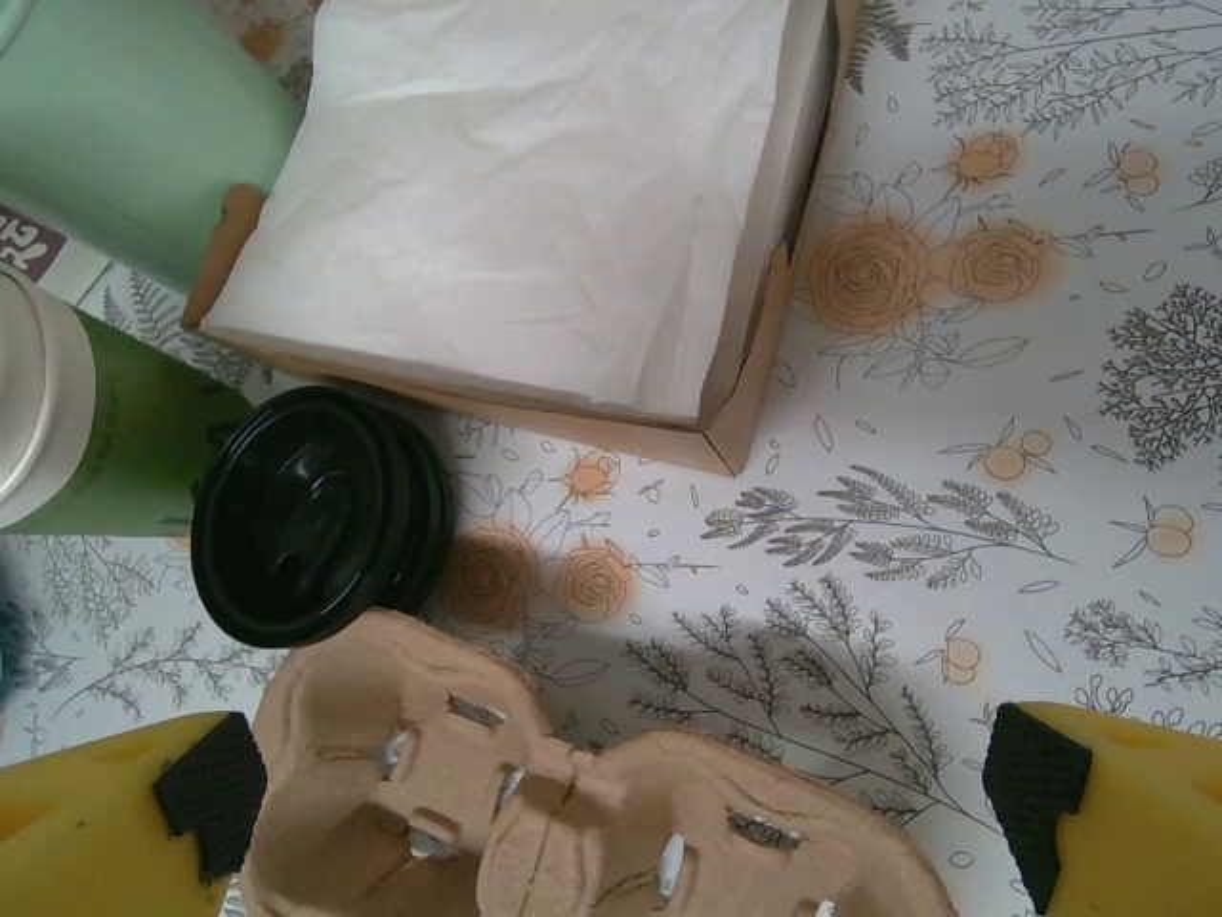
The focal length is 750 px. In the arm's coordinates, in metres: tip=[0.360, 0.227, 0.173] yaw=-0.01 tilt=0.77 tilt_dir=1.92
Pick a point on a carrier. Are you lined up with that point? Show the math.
Carrier: at (575, 803)
Going straight down, the gripper lands at: (777, 693)
Error right in the picture: about -0.055 m
Error up in the picture: about -0.029 m
Picture right, in the arm's axes = (cos(yaw), sin(yaw)) = (cos(-0.01), sin(-0.01)) = (1.000, -0.010)
Picture up, in the arm's axes = (-sin(yaw), cos(yaw)) = (0.010, 1.000)
Move = error right * picture right + error up * picture up = -0.055 * (1.000, -0.010) + (-0.029) * (0.010, 1.000) = (-0.055, -0.028) m
Target = tip + move = (0.360, 0.227) + (-0.055, -0.028) = (0.305, 0.199) m
Distance to move = sqrt((-0.055)^2 + (-0.028)^2) = 0.062 m
Lined up (within 0.02 m)? 0.062 >= 0.02, so no
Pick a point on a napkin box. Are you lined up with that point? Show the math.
Napkin box: at (556, 211)
Going straight down, the gripper lands at: (777, 693)
Error right in the picture: about -0.057 m
Error up in the picture: about 0.155 m
Picture right, in the arm's axes = (cos(yaw), sin(yaw)) = (cos(-0.01), sin(-0.01)) = (1.000, -0.010)
Picture up, in the arm's axes = (-sin(yaw), cos(yaw)) = (0.010, 1.000)
Move = error right * picture right + error up * picture up = -0.057 * (1.000, -0.010) + 0.155 * (0.010, 1.000) = (-0.055, 0.156) m
Target = tip + move = (0.360, 0.227) + (-0.055, 0.156) = (0.305, 0.383) m
Distance to move = sqrt((-0.055)^2 + 0.156^2) = 0.165 m
Lined up (within 0.02 m)? 0.165 >= 0.02, so no
